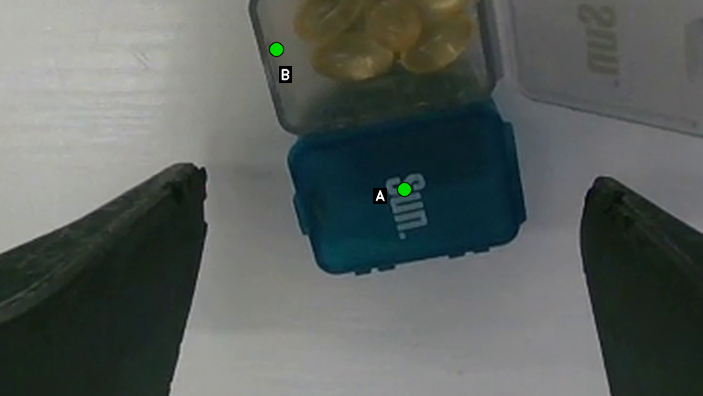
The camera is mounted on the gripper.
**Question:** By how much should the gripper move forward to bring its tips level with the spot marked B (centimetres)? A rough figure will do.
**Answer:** 1 cm ahead.

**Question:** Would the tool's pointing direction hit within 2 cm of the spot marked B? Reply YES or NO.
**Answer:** NO.

